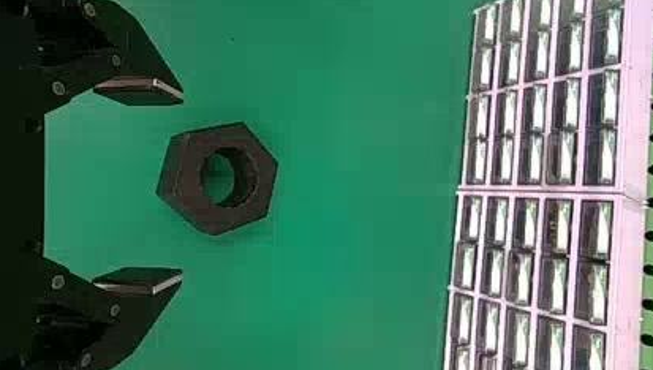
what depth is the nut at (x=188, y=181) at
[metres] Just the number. 0.262
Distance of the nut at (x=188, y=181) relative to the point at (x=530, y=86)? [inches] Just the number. 19.9
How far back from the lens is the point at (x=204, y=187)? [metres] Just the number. 0.322
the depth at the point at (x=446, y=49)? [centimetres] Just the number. 56.0
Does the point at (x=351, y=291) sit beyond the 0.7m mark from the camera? No
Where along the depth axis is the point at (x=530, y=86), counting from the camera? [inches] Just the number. 20.2
